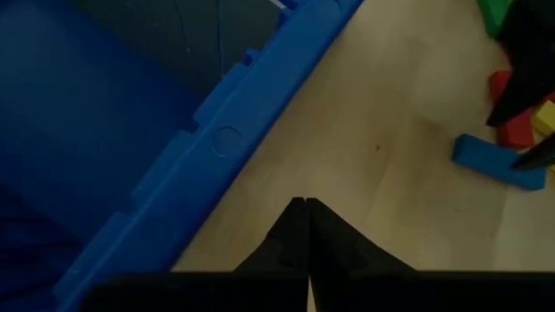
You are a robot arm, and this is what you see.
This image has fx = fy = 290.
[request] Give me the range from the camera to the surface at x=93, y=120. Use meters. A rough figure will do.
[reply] Approximately 0.28 meters.
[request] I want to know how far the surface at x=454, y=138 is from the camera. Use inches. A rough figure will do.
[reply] Approximately 13 inches.
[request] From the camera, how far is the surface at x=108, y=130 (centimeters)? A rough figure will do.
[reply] Approximately 28 centimeters.
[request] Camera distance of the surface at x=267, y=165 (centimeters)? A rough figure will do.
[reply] Approximately 30 centimeters.
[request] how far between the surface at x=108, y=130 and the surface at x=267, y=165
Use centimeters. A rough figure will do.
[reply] Approximately 16 centimeters.
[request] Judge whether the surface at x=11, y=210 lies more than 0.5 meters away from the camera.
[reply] No.
